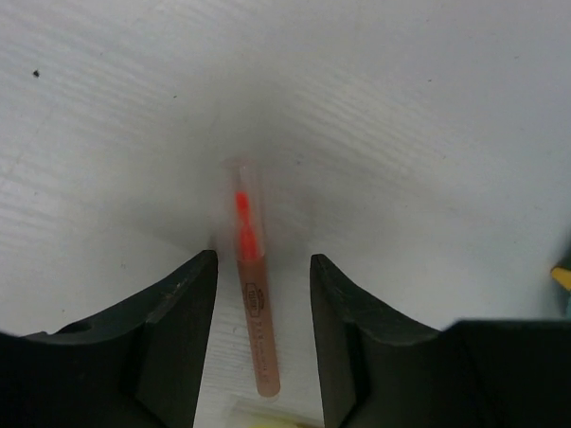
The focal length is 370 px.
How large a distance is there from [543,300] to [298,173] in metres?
0.156

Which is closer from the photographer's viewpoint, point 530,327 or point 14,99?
point 530,327

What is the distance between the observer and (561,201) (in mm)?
173

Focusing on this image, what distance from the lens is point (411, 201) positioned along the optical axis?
0.512 ft

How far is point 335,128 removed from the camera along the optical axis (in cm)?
13.7

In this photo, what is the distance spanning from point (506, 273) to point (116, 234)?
18.0 cm

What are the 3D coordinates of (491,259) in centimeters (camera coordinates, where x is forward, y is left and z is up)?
(17.9, -9.9, -2.2)

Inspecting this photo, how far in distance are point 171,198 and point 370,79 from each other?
8.4 cm

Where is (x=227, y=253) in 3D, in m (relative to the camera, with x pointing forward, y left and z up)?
(0.147, 0.023, -0.016)

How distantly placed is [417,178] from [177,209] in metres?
0.096

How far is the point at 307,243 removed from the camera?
0.154 m

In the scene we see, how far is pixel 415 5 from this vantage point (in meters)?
0.126

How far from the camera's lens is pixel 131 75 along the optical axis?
11.6 cm

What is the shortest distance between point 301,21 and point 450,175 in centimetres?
8.6

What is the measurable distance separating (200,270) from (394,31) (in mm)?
104

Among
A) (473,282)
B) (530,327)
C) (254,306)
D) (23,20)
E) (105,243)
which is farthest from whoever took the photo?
(473,282)

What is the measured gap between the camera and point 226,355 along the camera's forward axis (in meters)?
0.168

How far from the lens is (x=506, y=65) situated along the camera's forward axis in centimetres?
14.2

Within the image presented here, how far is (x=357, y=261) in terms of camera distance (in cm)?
16.2

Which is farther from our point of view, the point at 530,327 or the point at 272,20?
the point at 272,20

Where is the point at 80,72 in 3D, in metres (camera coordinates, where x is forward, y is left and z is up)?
(0.113, 0.064, 0.044)

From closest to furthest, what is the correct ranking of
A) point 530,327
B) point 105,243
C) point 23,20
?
point 530,327 → point 23,20 → point 105,243
